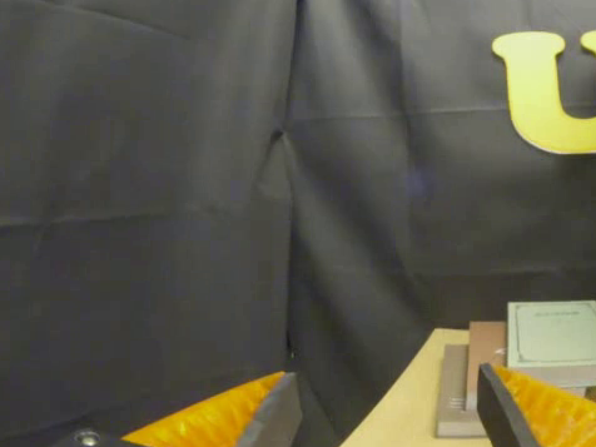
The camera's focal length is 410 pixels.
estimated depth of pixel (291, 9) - 96.4 cm
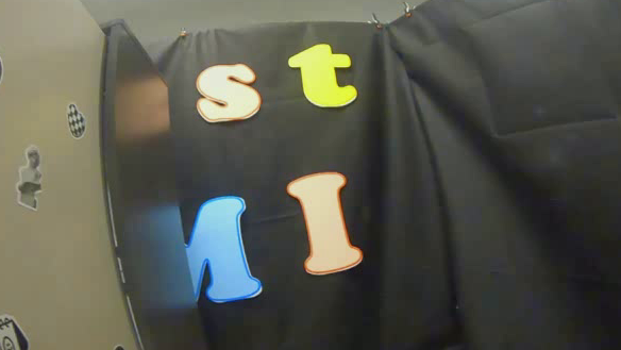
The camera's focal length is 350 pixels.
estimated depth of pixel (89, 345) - 24.4 cm
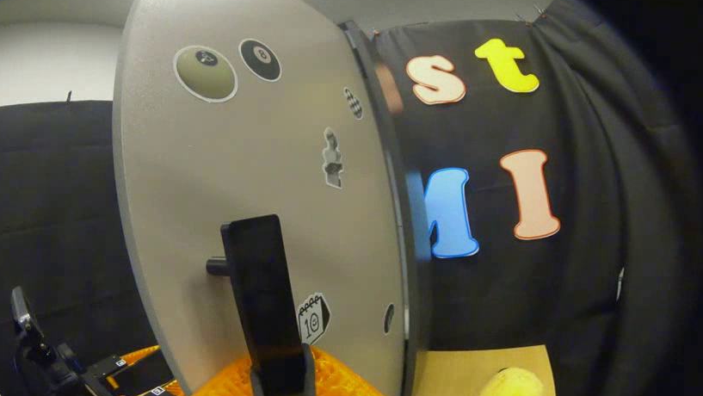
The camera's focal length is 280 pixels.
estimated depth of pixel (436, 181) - 87.8 cm
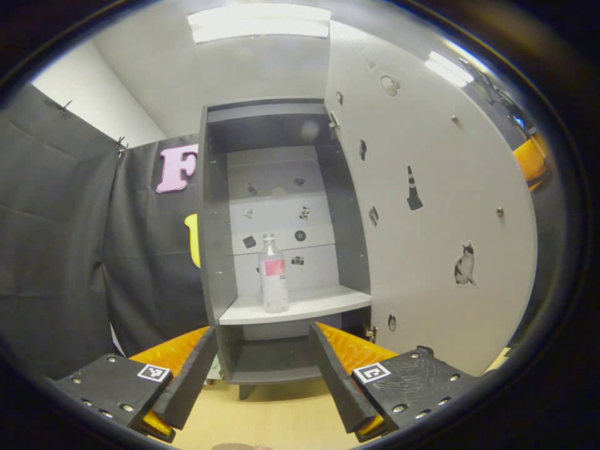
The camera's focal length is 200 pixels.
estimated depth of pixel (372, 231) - 42.2 cm
